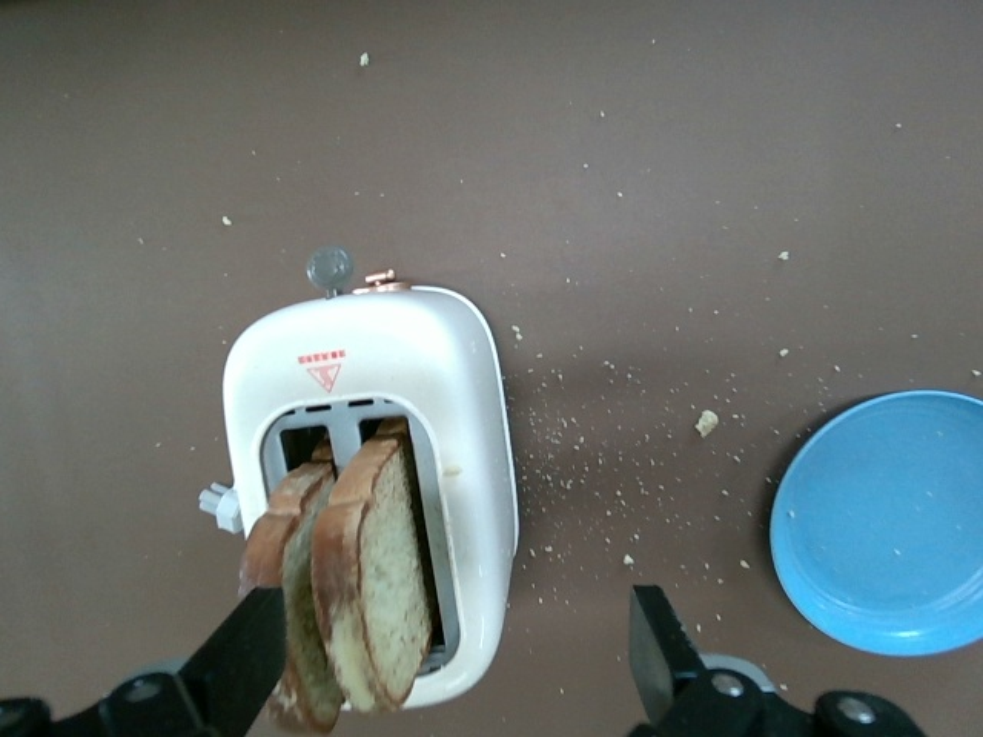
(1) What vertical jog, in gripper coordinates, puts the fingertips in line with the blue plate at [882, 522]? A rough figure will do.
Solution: down by 71 mm
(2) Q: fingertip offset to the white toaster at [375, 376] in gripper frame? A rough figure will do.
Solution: left by 49 mm, then up by 50 mm, then forward by 129 mm
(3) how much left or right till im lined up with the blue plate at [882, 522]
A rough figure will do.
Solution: right by 296 mm
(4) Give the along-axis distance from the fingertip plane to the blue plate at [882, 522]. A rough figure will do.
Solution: 268 mm
